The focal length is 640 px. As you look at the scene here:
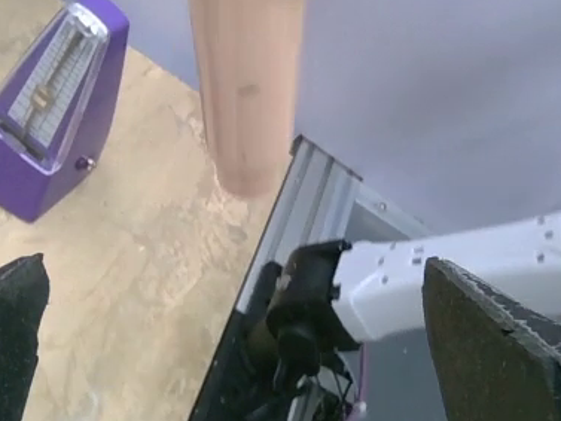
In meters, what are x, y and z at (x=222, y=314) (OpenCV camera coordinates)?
(-0.056, 0.099, 0.619)

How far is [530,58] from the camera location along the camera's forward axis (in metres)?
0.65

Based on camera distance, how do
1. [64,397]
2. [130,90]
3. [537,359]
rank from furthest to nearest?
[130,90] > [64,397] > [537,359]

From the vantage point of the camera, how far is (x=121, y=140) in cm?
66.0

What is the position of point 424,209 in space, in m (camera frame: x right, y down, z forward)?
(0.186, -0.003, 0.832)

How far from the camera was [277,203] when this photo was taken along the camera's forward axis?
730 millimetres

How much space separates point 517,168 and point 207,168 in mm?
361

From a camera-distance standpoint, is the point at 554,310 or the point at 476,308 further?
the point at 554,310

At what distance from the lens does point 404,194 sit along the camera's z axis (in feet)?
2.70

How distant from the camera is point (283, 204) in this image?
2.402 ft

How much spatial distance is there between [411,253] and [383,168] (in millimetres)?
343

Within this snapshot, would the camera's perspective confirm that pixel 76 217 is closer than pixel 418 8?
Yes

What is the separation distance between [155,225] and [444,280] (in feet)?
1.70

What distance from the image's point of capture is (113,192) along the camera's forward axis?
0.62 meters

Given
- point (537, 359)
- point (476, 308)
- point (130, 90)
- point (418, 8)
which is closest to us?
point (537, 359)

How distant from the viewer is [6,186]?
21.17 inches

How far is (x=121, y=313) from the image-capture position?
56.5 centimetres

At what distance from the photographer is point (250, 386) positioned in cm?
58.0

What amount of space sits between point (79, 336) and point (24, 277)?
42.6 centimetres

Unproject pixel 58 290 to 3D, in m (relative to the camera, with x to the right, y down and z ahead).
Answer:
(-0.188, 0.067, 0.542)

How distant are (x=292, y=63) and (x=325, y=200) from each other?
59.2 centimetres

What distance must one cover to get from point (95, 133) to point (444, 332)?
47.8cm
